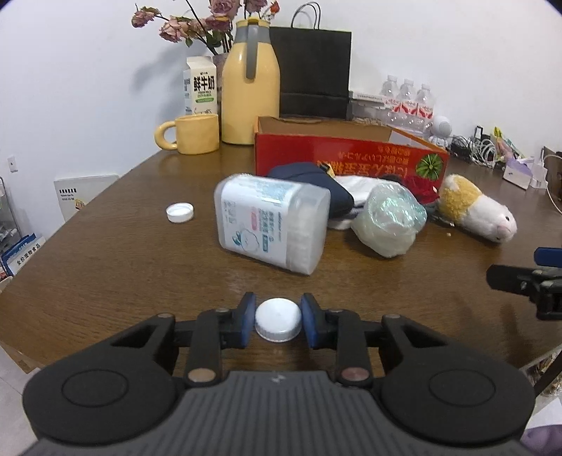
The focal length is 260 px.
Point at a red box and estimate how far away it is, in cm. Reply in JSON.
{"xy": [373, 151], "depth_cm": 36.0}
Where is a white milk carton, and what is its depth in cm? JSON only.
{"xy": [200, 76], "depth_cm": 56.2}
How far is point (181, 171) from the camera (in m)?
0.421
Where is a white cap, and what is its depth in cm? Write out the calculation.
Location: (278, 315)
Edge pixels: (278, 297), (278, 342)
Apparent size = 342 - 297 = 45 px
True size ≈ 2.4 cm
Distance = focal length × true size / apparent size = 260 × 2.4 / 45 = 13.9 cm
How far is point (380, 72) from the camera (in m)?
0.686
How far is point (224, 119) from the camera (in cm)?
57.0
